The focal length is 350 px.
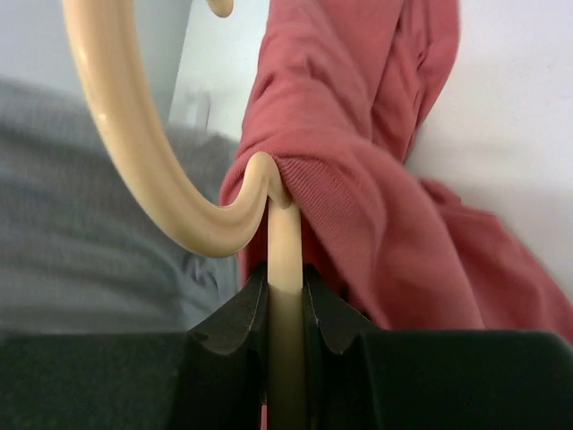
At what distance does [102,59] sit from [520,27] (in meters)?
0.253

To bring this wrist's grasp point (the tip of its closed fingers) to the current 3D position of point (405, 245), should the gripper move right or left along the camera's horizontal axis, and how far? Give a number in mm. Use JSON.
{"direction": "right", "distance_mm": 56}

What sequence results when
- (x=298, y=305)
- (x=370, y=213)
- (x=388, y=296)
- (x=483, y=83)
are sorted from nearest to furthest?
(x=298, y=305), (x=370, y=213), (x=388, y=296), (x=483, y=83)

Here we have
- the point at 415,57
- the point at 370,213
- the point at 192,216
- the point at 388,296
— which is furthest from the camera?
the point at 415,57

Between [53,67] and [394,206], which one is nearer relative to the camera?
[394,206]

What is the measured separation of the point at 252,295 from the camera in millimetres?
105

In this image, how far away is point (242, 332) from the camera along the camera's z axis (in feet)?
0.254

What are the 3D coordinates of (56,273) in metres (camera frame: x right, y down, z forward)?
(-0.241, 0.055, 0.356)

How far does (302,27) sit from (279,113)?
6.0cm

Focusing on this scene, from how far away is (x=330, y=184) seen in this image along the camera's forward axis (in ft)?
0.428

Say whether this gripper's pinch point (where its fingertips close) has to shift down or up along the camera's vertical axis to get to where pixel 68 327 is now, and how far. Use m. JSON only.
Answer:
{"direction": "down", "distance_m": 0.097}

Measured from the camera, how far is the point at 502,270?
187 mm

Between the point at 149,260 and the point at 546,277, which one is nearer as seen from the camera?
the point at 546,277

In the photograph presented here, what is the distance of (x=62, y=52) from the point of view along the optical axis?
2.015 feet

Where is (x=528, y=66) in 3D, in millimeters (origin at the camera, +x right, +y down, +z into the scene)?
(139, -90, 206)

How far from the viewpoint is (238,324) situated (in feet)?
0.273

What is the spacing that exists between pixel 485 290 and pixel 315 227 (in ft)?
0.406

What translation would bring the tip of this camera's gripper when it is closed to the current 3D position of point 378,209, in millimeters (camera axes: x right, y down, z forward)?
(39, -26, 0)

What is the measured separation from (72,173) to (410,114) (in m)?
0.288

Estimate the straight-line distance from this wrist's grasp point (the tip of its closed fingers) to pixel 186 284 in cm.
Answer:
35.5

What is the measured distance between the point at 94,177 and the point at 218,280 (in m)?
0.173

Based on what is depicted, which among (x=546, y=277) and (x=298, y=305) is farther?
(x=546, y=277)

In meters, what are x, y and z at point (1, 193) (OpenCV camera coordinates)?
(-0.246, -0.022, 0.294)

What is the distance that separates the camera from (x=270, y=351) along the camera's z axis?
10.1cm

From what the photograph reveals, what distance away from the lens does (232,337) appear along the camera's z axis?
74 mm

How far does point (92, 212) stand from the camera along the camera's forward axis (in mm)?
338

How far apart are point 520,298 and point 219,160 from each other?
0.984 feet
